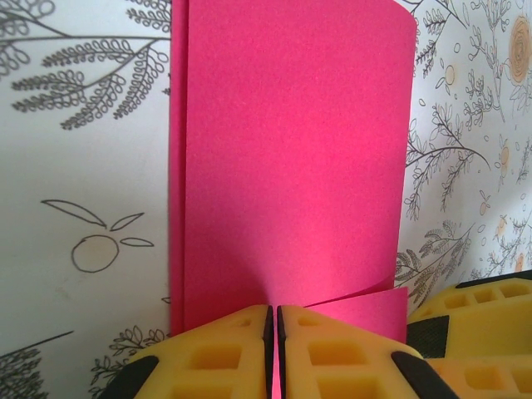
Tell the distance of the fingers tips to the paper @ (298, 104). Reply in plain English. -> I estimate 6.2 centimeters.
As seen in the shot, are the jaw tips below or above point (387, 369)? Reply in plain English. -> In the shot, the jaw tips are above point (387, 369).
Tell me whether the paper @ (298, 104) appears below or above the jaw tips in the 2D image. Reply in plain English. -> The paper @ (298, 104) appears above the jaw tips in the 2D image.
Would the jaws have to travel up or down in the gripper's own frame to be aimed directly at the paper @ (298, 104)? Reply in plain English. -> Move up.
